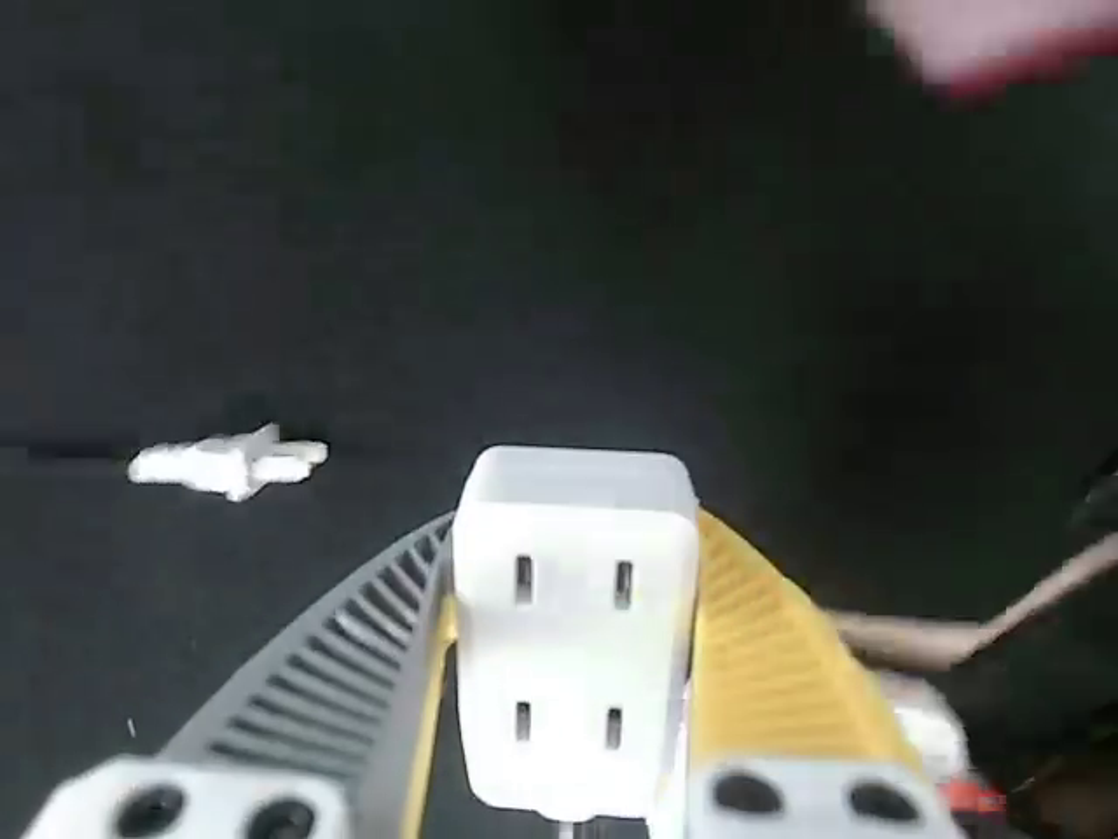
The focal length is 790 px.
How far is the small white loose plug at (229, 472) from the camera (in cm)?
23.9
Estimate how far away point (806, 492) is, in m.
0.242
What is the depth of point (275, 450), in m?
0.244
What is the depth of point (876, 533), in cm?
24.4
